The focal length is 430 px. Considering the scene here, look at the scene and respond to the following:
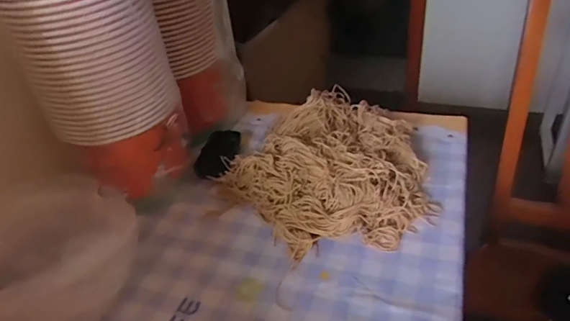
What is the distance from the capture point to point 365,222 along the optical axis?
1.737 feet

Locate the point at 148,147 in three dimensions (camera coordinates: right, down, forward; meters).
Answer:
(-0.179, -0.017, 0.568)

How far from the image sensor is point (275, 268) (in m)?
0.52

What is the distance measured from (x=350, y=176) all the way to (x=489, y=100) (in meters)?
2.11

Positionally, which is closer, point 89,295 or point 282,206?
point 89,295

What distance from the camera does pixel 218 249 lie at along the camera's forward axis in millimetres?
547

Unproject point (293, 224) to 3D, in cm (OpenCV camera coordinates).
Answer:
(1.0, 7.8, 53.2)

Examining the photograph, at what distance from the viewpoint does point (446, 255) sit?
510 millimetres

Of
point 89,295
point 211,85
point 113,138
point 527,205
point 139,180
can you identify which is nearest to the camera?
point 89,295

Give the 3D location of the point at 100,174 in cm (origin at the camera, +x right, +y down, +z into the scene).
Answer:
(-24.4, 1.9, 57.2)

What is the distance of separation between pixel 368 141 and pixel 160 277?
1.127ft

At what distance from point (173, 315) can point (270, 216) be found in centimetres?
16.9

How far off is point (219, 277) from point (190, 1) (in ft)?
1.24

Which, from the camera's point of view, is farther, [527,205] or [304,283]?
[527,205]

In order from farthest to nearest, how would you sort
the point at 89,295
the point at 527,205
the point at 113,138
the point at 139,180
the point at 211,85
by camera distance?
the point at 527,205 > the point at 211,85 > the point at 139,180 > the point at 113,138 > the point at 89,295

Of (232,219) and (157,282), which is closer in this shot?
(157,282)

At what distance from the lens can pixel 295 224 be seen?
531mm

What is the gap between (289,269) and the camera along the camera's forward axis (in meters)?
0.51

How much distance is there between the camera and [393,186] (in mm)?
568

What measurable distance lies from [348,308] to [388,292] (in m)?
0.05

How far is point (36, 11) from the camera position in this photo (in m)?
0.43

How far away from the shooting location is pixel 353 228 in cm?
51.7

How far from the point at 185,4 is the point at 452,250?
1.585ft
